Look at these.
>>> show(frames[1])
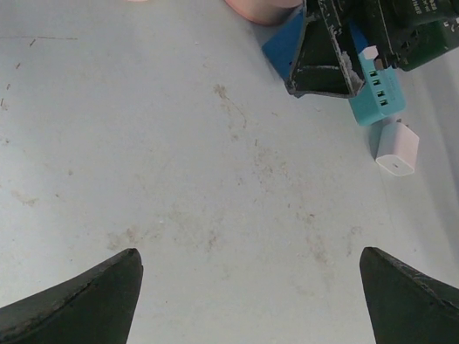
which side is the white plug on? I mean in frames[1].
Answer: right
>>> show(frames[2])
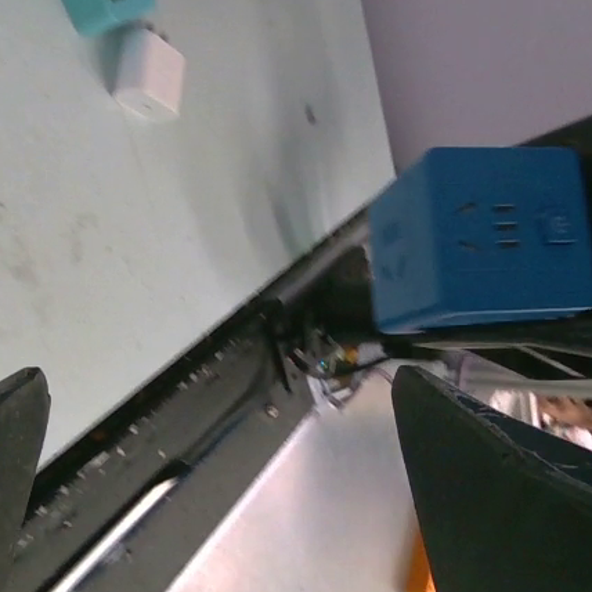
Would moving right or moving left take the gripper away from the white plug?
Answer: right
